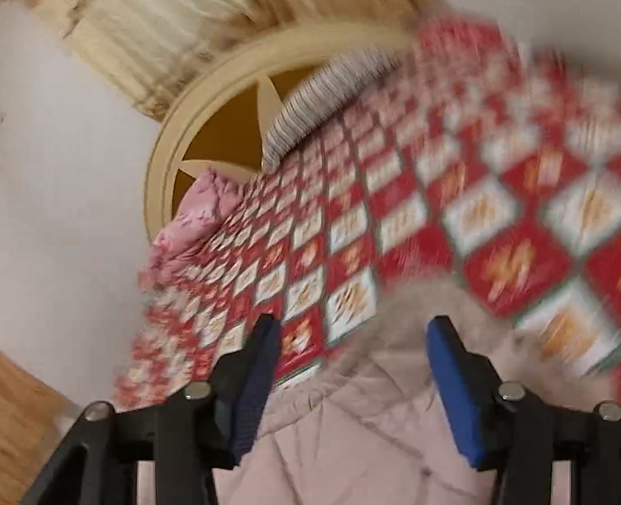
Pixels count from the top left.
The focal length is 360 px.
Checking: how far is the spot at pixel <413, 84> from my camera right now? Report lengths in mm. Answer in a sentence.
From where the picture was taken, the spot at pixel <413, 84> is about 1016 millimetres away.
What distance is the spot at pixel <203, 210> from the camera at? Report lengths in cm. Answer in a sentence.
From where the picture was taken, the spot at pixel <203, 210> is about 141.9 centimetres away.
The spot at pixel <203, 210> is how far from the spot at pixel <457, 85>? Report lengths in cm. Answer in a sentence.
The vector from the spot at pixel <457, 85> to the spot at pixel <203, 210> has a length of 108.3 centimetres.
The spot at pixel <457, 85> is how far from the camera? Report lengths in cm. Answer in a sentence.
The spot at pixel <457, 85> is at a depth of 71.5 centimetres.
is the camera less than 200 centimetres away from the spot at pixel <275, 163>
yep
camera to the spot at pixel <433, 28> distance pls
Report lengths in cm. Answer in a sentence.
Relative to the camera, the spot at pixel <433, 28> sits at a depth of 121.4 centimetres.
